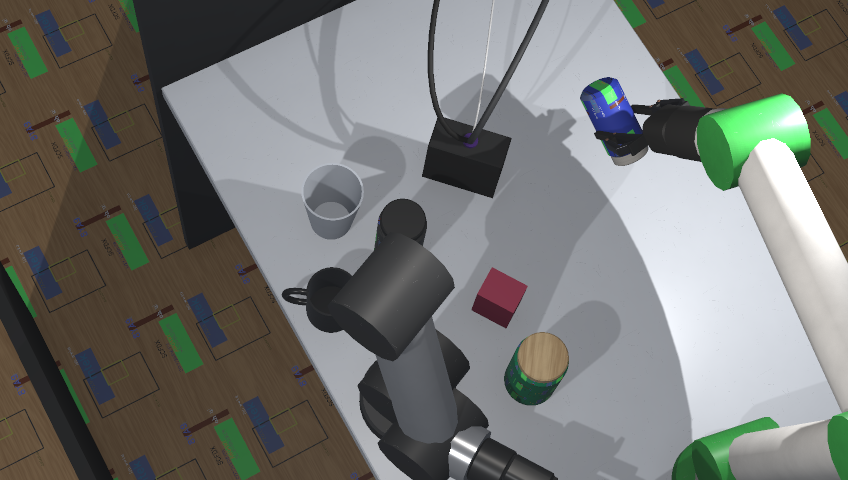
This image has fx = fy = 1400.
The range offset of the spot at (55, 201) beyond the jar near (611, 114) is 0.90 metres.
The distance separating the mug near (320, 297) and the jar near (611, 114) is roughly 0.51 metres.
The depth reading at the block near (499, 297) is 2.07 metres.
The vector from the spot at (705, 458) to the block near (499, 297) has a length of 0.38 metres.
